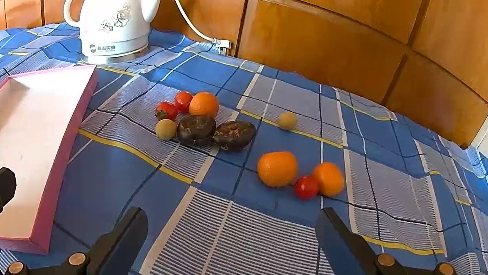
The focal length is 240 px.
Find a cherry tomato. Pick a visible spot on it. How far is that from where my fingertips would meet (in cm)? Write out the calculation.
Where the fingertips would meet: at (232, 207), depth ~ 12.9 cm
Cherry tomato: at (306, 186), depth ~ 23.4 cm
Forward = object depth - fingertip depth = 23.4 - 12.9 = 10.5 cm
Right of the fingertips ~ 7.6 cm
Down from the fingertips ~ 1.0 cm
Distance = sqrt(forward**2 + right**2 + down**2) = sqrt(10.5**2 + 7.6**2 + 1.0**2) = 13.0 cm
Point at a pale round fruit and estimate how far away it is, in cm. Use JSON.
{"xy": [166, 128], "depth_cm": 26.3}
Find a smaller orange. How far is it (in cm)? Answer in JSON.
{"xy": [329, 178], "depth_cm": 24.2}
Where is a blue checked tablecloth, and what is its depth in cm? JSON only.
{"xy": [235, 259], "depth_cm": 17.6}
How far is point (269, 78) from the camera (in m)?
0.462
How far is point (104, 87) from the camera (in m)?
0.335
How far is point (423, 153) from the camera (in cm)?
33.4
